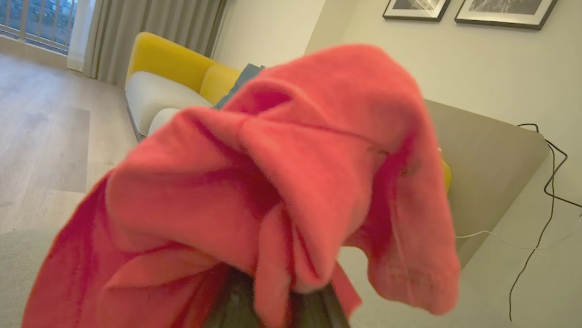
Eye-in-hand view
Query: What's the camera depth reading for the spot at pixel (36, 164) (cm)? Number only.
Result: 105.5
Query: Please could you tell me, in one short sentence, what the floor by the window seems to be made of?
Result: It seems to be made of wood or wood-look planks.
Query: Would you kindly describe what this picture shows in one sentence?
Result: A crumpled reddish-pink piece of fabric fills the middle of a tilted view of a living room, with a yellow sofa, grey curtains, framed pictures and dangling cables behind it.
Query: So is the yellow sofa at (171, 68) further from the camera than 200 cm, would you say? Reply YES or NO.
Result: YES.
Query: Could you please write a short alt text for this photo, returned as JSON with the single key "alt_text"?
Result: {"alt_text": "A bunched-up red cloth held up close to the camera in a tilted view of a room with a yellow sofa, curtains and framed pictures."}
